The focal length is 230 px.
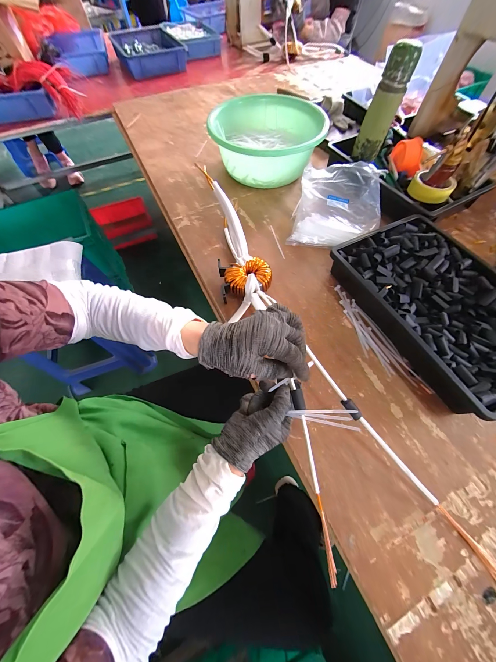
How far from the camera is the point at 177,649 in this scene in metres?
0.668

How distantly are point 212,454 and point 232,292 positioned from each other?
290 mm

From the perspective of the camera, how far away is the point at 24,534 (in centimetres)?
19.4

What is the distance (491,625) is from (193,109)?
56.37 inches

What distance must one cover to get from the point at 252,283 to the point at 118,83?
1389mm

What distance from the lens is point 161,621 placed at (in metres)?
0.244

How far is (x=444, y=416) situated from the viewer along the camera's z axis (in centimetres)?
36.7

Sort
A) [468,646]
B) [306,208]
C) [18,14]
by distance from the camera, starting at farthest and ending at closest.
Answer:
[18,14], [306,208], [468,646]

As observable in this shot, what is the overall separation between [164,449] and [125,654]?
221 millimetres

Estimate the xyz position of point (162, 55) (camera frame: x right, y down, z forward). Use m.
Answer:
(-0.390, -1.258, 1.040)

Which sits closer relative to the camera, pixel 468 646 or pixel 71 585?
pixel 71 585

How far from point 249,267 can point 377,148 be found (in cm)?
49.6

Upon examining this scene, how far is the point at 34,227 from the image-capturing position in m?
1.116

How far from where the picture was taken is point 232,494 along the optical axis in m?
0.276

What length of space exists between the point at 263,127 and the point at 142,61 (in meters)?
0.823

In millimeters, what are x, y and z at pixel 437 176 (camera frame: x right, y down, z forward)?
(442, -359, 531)

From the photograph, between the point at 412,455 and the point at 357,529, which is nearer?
the point at 357,529

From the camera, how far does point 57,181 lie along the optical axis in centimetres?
184.3

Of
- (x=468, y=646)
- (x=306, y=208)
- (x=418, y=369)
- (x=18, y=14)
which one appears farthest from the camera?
(x=18, y=14)

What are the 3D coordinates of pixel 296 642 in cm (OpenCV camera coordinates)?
(13.6, 86.9, 63.6)

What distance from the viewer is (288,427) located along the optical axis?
1.038 ft

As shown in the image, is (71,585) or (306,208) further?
(306,208)

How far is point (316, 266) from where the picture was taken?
1.720ft
